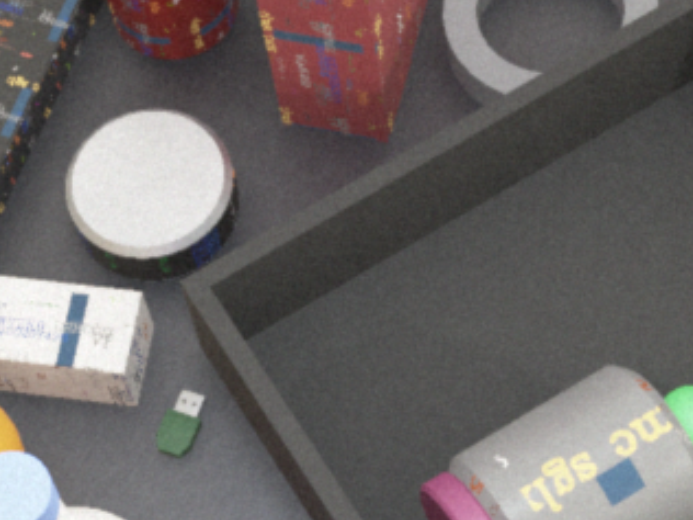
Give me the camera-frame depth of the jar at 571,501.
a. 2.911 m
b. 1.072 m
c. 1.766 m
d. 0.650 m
b
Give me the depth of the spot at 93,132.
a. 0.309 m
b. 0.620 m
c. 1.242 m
c
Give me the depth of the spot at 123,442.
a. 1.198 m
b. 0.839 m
a
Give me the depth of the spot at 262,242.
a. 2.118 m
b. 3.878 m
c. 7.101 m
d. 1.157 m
d
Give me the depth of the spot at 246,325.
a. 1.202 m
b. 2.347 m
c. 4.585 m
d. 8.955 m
a
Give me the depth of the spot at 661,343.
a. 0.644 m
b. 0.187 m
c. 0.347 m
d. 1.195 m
d
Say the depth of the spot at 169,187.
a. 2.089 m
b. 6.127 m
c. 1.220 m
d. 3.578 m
c
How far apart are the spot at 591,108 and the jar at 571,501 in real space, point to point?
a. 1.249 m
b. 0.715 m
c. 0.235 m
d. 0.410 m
c
